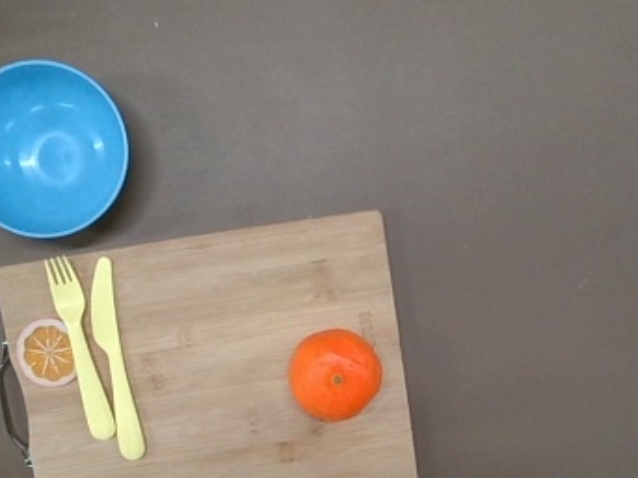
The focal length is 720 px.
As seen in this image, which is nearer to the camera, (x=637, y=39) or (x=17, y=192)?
(x=17, y=192)

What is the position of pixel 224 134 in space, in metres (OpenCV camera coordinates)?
(-0.080, -0.086, 0.620)

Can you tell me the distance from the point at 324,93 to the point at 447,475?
34.7 cm

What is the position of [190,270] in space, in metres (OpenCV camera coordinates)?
(-0.108, 0.027, 0.605)

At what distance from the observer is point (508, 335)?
2.053 ft

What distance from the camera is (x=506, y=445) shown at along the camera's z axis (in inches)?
24.56

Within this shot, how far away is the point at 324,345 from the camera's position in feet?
1.84

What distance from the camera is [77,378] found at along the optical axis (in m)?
0.59

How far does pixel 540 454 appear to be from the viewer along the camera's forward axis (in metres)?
0.62

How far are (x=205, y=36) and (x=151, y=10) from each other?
1.93 inches

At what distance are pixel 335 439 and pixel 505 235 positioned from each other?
0.23 meters

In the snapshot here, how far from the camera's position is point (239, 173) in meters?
0.62

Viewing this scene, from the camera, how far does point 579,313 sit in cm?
62.8

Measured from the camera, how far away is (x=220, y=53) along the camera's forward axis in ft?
2.04

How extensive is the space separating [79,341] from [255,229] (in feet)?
0.57

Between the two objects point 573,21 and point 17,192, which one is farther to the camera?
point 573,21

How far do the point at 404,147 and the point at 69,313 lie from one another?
31.4 cm

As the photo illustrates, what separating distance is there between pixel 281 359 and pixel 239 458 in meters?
0.09

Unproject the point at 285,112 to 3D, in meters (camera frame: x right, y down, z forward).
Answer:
(-0.028, -0.105, 0.622)

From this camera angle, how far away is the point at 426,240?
625mm
